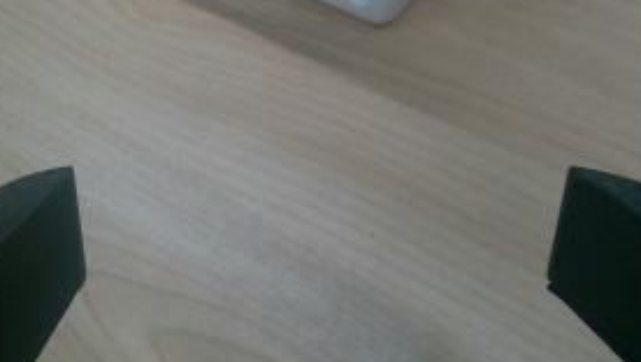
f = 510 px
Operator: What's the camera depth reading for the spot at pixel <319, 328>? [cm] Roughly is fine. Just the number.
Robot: 14
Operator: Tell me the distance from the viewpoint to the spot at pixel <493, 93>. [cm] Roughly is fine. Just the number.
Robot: 18
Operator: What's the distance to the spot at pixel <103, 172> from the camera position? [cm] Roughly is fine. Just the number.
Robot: 16
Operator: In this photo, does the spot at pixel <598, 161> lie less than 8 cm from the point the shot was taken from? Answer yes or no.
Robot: No
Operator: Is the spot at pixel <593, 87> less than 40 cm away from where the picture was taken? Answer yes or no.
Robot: Yes
